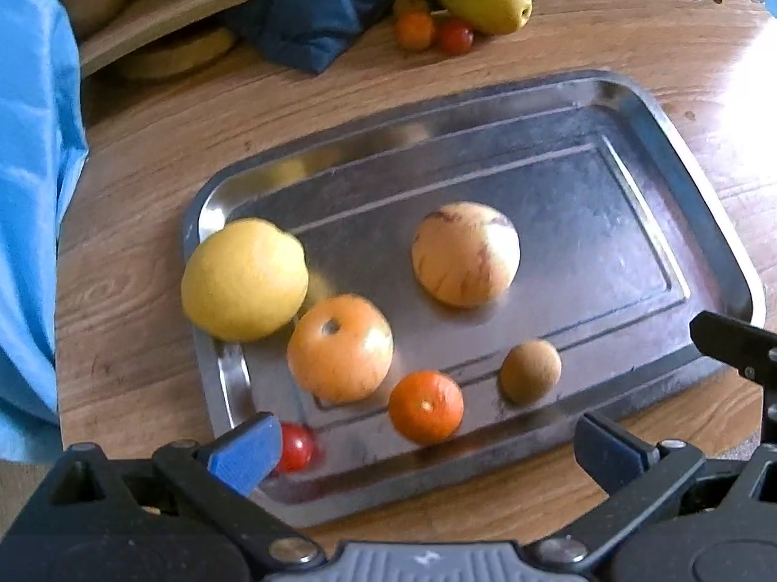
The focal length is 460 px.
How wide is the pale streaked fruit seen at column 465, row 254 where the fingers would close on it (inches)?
2.0 inches
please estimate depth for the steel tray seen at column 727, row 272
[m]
0.226 metres
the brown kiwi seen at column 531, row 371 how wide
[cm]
3.2 centimetres
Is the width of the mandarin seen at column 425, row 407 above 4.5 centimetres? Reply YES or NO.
NO
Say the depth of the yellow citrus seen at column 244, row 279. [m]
0.192 metres
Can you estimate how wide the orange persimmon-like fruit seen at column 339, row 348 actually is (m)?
0.047 metres
